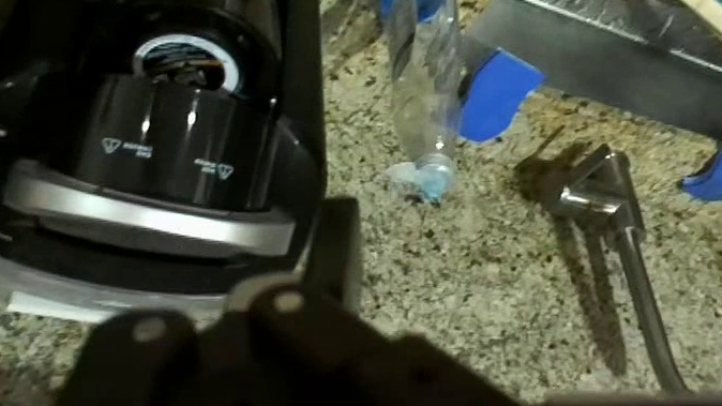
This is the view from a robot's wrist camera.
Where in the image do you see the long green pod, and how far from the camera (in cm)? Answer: I can't answer that: there isn't a long green pod in the photo.
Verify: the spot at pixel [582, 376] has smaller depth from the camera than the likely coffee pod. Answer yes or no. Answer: no
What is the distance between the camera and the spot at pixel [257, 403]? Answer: approx. 11.8 centimetres
